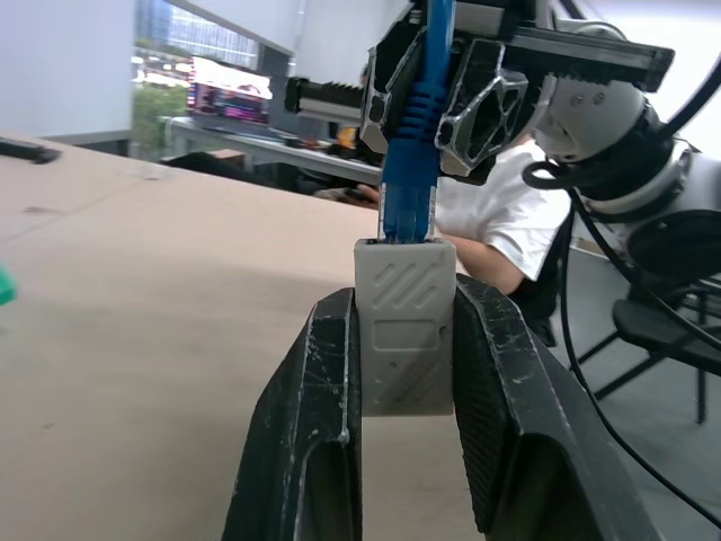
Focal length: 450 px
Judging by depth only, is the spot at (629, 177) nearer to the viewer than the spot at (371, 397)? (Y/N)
N.

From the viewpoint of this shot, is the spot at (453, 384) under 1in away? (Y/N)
N.

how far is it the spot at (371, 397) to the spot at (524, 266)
34.8in.

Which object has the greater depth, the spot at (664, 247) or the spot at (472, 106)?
The spot at (664, 247).

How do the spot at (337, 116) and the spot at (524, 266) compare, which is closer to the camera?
The spot at (337, 116).

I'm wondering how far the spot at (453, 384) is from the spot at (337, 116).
4.3in.

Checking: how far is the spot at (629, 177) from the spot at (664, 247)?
2.1in.

